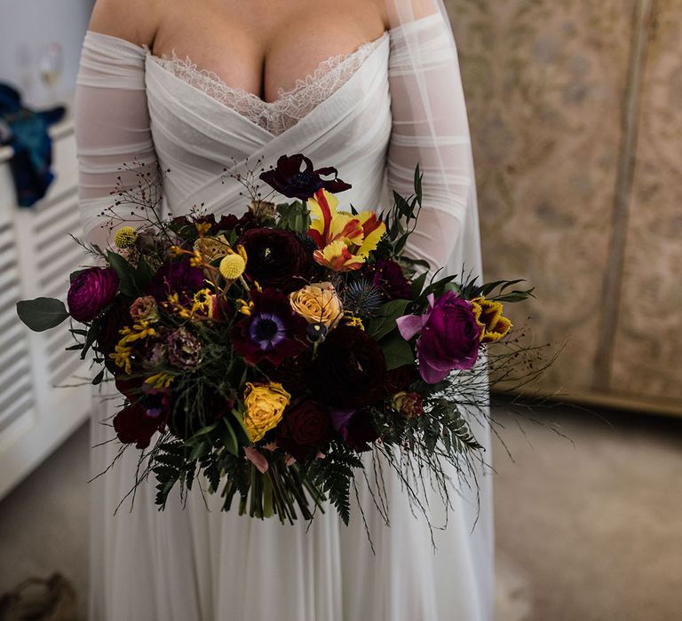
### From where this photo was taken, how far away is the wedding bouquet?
1.05 m

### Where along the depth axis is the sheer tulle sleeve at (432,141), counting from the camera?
1.36 m

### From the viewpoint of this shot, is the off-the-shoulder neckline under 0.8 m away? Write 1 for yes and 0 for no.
0

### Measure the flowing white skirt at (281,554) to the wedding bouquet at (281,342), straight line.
0.35 m

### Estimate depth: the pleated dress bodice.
1.37 m

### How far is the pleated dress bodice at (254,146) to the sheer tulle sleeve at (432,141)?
0.20 m

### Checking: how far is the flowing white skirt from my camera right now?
1.31 m

